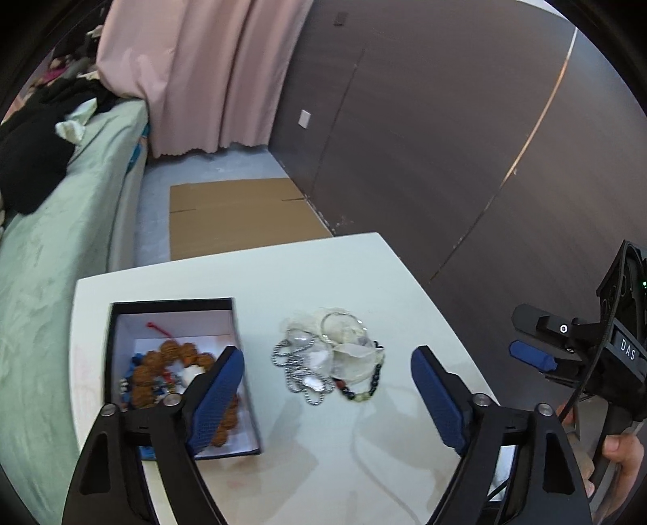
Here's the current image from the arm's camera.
**Question:** Which of the point at <122, 354> and the point at <160, 166> is at the front, depth-wise?
**Answer:** the point at <122, 354>

**Question:** Estimate how far from the lens the point at <233, 247> is. [cm]
**Answer:** 86.6 cm

**Question:** the point at <286, 88> vs the point at <383, 258>, which is further away
**Answer:** the point at <286, 88>

**Question:** the camera and the point at <347, 401> less than 30 cm apart?
**Answer:** yes

